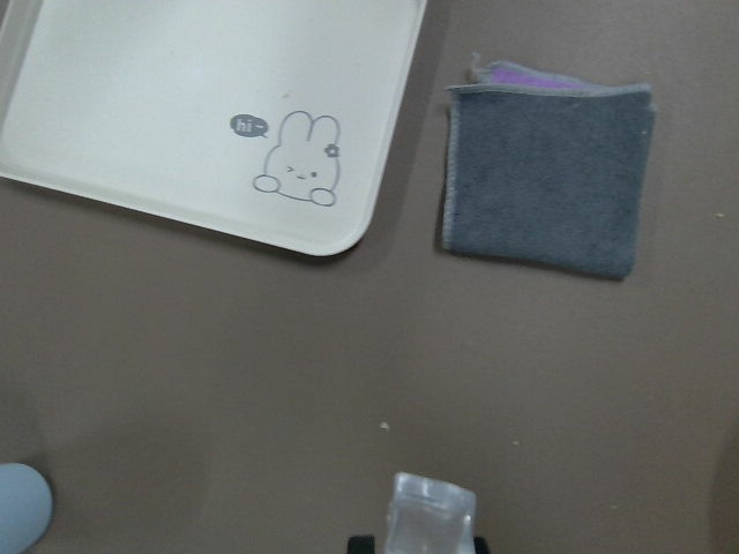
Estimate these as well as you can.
**Could you estimate how far point <72, 352> is from the camera?**
37.9 centimetres

**What's the range from the camera to point <673, 508>?**
32.7 centimetres

**Point <597, 282> is how far from the camera?**
34.6 centimetres

